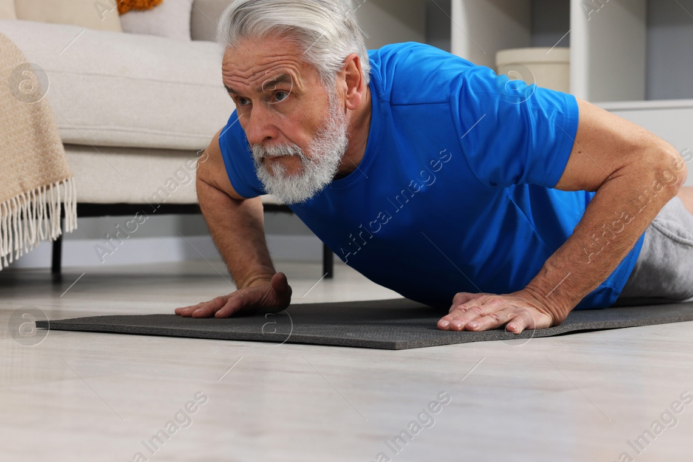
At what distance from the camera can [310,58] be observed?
4.31ft

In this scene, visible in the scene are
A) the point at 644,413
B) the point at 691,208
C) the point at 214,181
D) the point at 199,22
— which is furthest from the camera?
the point at 199,22

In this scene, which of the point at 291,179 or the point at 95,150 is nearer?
the point at 291,179

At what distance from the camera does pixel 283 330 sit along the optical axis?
54.3 inches

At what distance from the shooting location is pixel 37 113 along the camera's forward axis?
2.00 meters

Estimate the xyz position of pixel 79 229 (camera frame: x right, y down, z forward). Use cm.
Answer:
(-85, 0, 356)

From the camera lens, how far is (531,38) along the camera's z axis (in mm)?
3720

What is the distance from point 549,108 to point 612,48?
214cm

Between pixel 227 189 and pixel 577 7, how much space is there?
72.3 inches

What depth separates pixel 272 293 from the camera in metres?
1.63

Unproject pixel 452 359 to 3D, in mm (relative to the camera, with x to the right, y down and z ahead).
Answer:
(112, 135, 1162)

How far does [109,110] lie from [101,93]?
37 millimetres

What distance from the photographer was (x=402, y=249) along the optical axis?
151cm

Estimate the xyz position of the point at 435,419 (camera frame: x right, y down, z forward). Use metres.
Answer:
(0.07, 0.14, 0.83)

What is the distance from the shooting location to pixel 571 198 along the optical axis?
1.58 m

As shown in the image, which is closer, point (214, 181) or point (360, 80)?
point (360, 80)

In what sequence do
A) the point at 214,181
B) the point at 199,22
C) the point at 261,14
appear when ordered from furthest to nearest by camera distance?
the point at 199,22 > the point at 214,181 > the point at 261,14

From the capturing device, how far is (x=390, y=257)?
1547 mm

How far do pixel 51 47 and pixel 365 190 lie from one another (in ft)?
3.22

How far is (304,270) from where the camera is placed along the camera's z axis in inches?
129

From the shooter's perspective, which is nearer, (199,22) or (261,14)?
(261,14)

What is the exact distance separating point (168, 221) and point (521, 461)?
11.0 feet

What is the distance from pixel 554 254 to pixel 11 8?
1.84 meters
